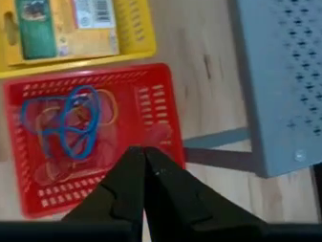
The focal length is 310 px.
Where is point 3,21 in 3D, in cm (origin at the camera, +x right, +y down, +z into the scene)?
(-14.8, -9.4, 26.8)

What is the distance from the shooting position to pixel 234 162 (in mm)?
251

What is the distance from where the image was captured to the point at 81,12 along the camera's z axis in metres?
0.300

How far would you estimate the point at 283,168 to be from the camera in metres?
0.227

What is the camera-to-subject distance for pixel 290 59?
0.232 m

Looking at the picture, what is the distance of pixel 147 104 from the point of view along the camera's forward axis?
0.328 m

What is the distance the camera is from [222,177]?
0.395 metres

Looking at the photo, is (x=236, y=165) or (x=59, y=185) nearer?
(x=236, y=165)

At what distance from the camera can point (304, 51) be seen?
23.9 cm

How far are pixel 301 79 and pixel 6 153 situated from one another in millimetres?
257

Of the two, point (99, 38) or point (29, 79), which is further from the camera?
point (99, 38)

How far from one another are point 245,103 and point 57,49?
179 millimetres

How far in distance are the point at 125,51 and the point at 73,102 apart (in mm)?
78

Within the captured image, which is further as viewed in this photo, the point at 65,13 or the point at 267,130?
the point at 65,13

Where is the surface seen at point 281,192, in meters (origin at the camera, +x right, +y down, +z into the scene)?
(0.155, 0.093, 0.438)

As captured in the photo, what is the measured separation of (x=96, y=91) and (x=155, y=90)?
0.060 metres

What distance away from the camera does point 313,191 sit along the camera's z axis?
1.525 feet
